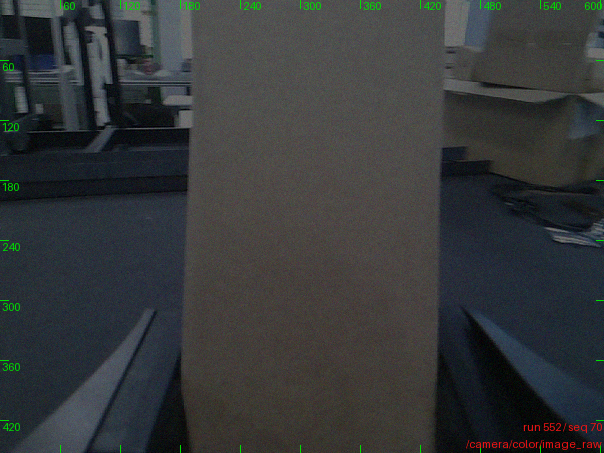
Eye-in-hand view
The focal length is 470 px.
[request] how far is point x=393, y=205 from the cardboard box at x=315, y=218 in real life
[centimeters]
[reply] 1.5 centimeters
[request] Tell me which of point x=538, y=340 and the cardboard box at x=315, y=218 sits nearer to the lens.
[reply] The cardboard box at x=315, y=218
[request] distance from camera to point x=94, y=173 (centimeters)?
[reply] 102.2 centimeters
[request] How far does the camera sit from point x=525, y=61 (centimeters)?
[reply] 120.9 centimeters
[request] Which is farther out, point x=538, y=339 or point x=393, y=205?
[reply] Point x=538, y=339
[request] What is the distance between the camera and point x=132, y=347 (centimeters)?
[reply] 9.2 centimeters
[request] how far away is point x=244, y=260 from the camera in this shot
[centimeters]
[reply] 8.7 centimeters
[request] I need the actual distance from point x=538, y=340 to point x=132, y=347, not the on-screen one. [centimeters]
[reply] 61.5 centimeters
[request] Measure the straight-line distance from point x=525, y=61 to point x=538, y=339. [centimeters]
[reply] 86.7 centimeters
